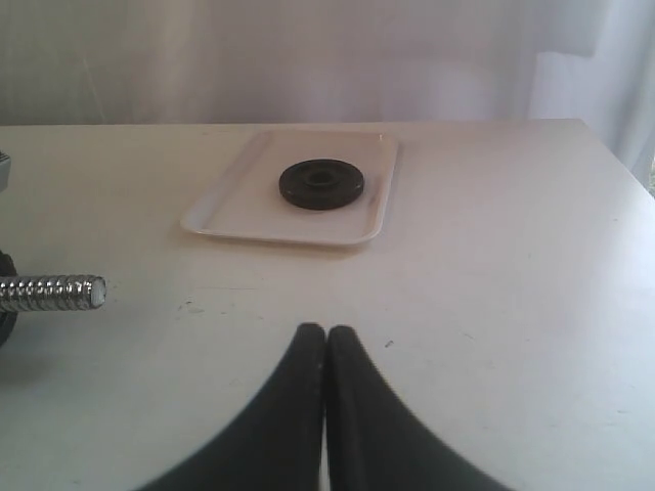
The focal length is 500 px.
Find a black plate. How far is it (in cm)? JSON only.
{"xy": [322, 184], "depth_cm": 53.2}
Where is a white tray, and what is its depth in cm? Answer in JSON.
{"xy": [233, 217], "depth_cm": 52.1}
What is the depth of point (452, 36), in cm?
71.5
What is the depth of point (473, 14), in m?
0.697
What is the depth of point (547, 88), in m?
0.747
